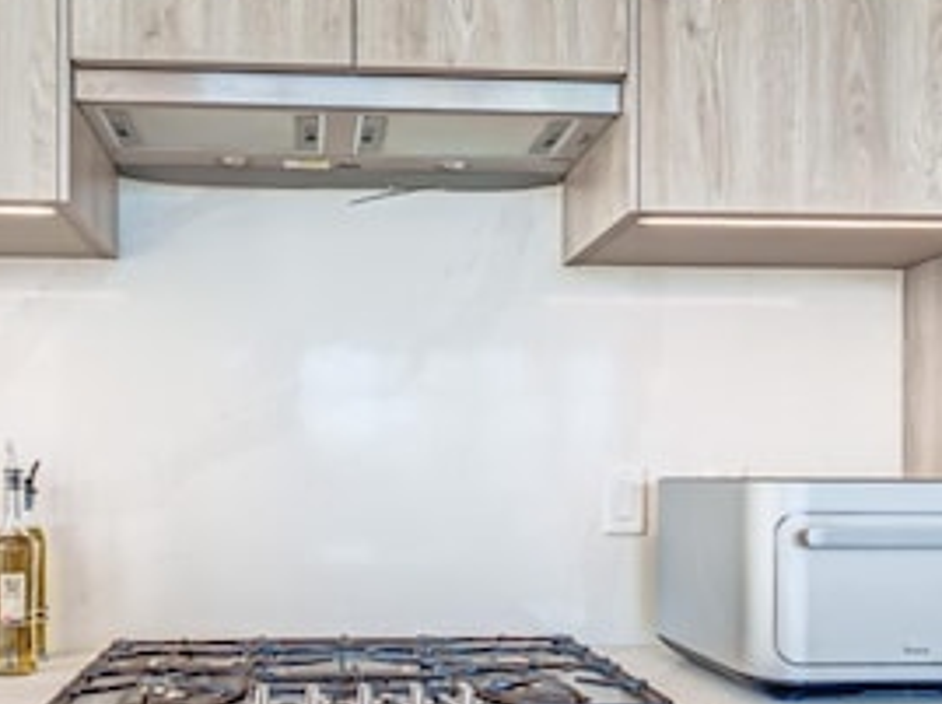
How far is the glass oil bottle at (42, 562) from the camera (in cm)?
158.8
